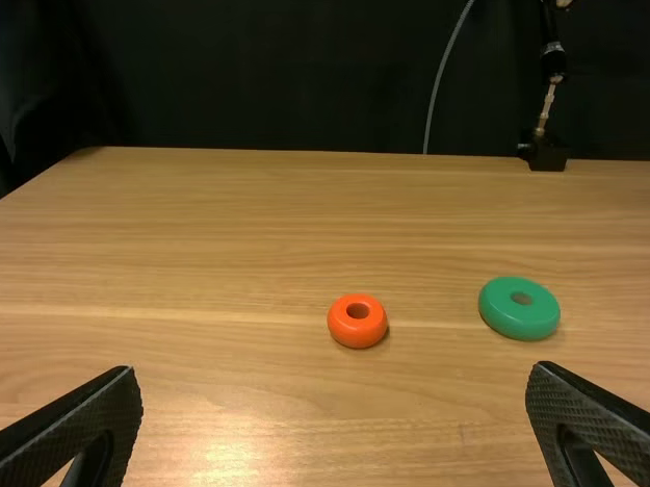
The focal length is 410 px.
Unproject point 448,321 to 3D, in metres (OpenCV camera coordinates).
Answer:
(0.096, 0.060, 0.315)

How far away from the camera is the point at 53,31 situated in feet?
1.899

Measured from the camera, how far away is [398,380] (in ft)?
0.880

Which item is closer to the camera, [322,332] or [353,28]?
[322,332]

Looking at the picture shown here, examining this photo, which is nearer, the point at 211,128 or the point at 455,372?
the point at 455,372

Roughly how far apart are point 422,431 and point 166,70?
0.644 meters

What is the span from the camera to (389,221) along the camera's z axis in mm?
440

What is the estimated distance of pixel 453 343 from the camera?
0.295m

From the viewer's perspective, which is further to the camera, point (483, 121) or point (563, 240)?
point (483, 121)

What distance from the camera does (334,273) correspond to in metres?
0.363

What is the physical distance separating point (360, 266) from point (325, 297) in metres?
0.053

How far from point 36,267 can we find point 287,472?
0.985 feet

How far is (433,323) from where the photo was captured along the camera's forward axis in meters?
0.312

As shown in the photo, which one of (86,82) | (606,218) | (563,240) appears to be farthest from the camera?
(86,82)

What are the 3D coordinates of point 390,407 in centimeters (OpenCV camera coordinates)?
(4.1, 10.1, 25.1)

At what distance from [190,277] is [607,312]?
34.7 centimetres

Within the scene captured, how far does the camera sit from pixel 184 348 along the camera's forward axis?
11.40 inches

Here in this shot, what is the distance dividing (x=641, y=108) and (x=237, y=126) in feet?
2.183

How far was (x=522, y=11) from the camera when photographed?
0.576m

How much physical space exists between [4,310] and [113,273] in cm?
8.2

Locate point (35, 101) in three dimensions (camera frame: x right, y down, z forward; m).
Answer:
(-0.409, -0.201, 0.570)

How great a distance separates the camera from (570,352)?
28.8 centimetres

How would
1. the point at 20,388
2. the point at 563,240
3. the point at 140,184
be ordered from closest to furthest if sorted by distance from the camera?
the point at 20,388 → the point at 563,240 → the point at 140,184
